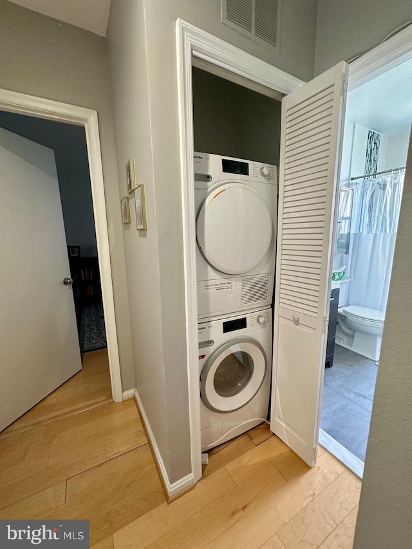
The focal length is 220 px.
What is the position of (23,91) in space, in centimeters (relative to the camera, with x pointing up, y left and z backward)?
(102, 102, -124)

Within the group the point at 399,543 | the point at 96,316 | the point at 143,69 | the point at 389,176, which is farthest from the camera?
the point at 96,316

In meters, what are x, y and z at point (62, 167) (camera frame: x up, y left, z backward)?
(1.78, 2.39, -3.71)

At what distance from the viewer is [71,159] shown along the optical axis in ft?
11.7

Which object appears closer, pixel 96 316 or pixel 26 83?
pixel 26 83

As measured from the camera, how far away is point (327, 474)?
4.07 ft

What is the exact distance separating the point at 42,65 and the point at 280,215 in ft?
5.26

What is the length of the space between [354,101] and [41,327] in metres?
3.27

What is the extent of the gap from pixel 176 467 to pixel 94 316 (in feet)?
9.38

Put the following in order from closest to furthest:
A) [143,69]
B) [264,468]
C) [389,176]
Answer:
1. [143,69]
2. [264,468]
3. [389,176]

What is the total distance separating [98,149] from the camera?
147 centimetres

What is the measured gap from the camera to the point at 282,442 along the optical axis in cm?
143

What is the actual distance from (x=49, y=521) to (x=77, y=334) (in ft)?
4.34

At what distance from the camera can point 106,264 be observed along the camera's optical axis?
5.30 ft

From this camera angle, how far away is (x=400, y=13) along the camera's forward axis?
906 millimetres

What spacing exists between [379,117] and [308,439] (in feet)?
9.55

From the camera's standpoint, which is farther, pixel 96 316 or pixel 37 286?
pixel 96 316

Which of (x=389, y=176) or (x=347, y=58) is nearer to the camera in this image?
(x=347, y=58)

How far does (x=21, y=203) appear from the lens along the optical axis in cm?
160

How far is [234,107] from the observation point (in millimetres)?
1855

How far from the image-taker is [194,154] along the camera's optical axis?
104 cm

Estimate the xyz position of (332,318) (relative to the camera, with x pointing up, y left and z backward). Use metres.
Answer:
(-0.40, -1.17, -2.06)

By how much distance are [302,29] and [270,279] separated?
132 centimetres
